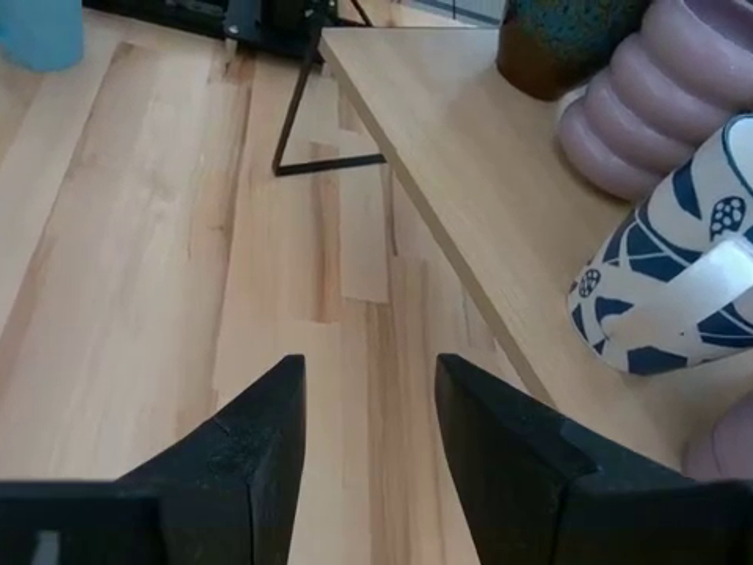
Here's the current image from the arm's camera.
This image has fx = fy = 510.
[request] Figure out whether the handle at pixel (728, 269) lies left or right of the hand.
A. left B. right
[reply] B
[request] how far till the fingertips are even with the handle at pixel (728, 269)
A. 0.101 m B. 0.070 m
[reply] B
